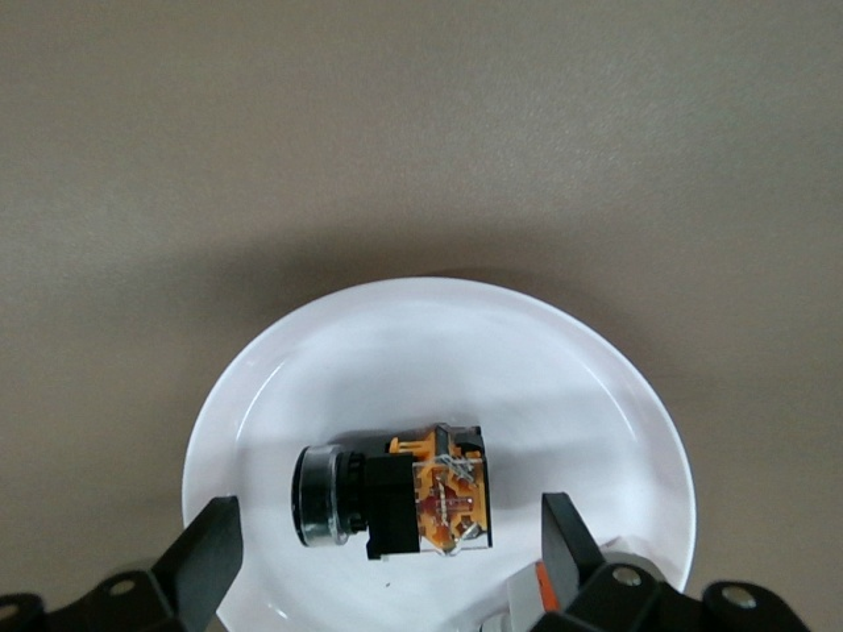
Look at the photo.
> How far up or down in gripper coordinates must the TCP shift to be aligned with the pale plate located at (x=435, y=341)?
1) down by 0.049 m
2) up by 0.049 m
2
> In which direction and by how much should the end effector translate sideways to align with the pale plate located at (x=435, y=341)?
right by 0.015 m
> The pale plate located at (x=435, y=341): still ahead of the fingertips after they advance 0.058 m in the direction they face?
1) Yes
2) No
2
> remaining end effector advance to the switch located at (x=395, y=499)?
0.006 m
